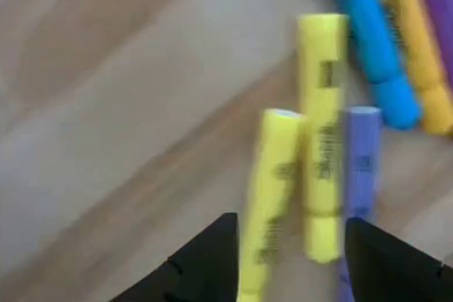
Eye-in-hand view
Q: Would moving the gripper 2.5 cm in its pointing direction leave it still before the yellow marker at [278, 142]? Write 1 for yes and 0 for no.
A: 1
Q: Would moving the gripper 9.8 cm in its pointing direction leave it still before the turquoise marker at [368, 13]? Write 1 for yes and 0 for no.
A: 0
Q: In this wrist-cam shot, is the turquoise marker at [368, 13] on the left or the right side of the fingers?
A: right
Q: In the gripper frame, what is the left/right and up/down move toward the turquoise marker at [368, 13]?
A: 3.3 cm right, 6.3 cm up
